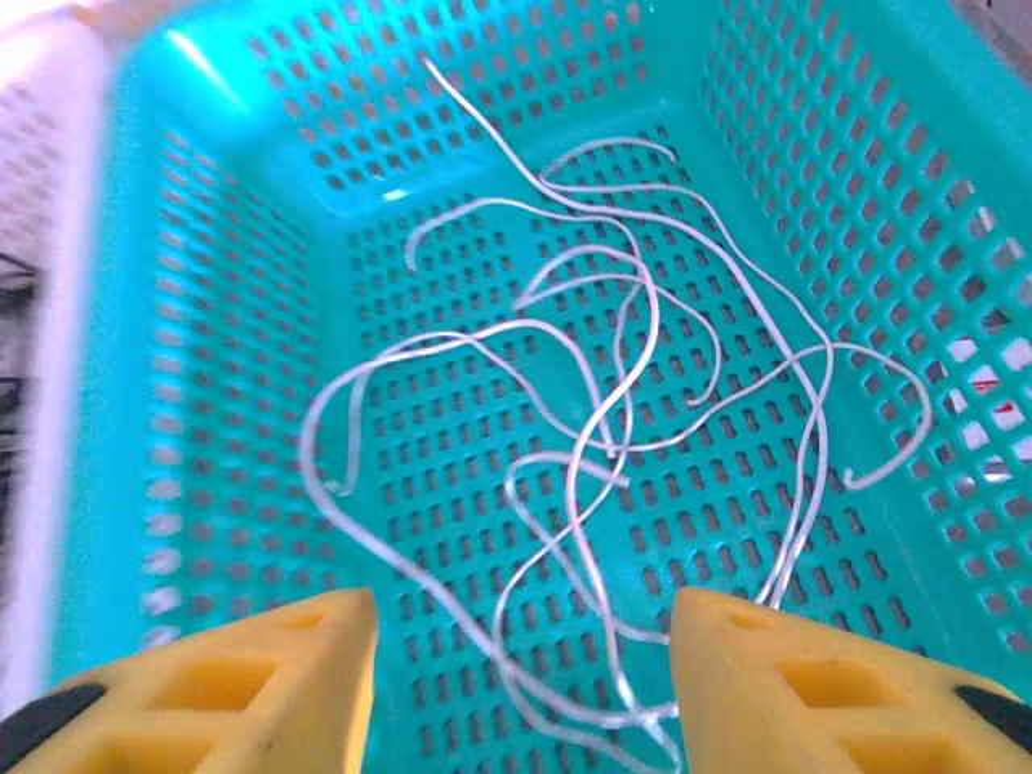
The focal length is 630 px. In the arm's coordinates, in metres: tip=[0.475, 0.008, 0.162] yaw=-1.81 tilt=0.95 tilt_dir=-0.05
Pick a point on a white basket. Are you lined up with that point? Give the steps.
White basket: pixel (55, 63)
Where the gripper would land if it went straight down: (626, 665)
Gap right in the image: about -0.218 m
Gap up in the image: about 0.238 m
Image right, in the arm's axes = (cos(yaw), sin(yaw)) = (cos(-1.81), sin(-1.81)) = (-0.237, -0.972)
Image up, in the arm's axes = (-sin(yaw), cos(yaw)) = (0.972, -0.237)
Move = gap right * image right + gap up * image up = -0.218 * (-0.237, -0.972) + 0.238 * (0.972, -0.237) = (0.283, 0.155) m
Goal = tip + move = (0.475, 0.008) + (0.283, 0.155) = (0.758, 0.163) m
Length of the move = sqrt(0.283^2 + 0.155^2) = 0.323 m
Lined up (within 0.02 m)? 0.323 >= 0.02, so no
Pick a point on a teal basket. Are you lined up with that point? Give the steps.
Teal basket: pixel (855, 136)
Where the gripper would land if it went straight down: (626, 665)
Gap right in the image: about 0.091 m
Gap up in the image: about 0.147 m
Image right, in the arm's axes = (cos(yaw), sin(yaw)) = (cos(-1.81), sin(-1.81)) = (-0.237, -0.972)
Image up, in the arm's axes = (-sin(yaw), cos(yaw)) = (0.972, -0.237)
Move = gap right * image right + gap up * image up = 0.091 * (-0.237, -0.972) + 0.147 * (0.972, -0.237) = (0.121, -0.123) m
Goal = tip + move = (0.475, 0.008) + (0.121, -0.123) = (0.596, -0.115) m
Length of the move = sqrt(0.121^2 + (-0.123)^2) = 0.173 m
Lined up (within 0.02 m)? 0.173 >= 0.02, so no
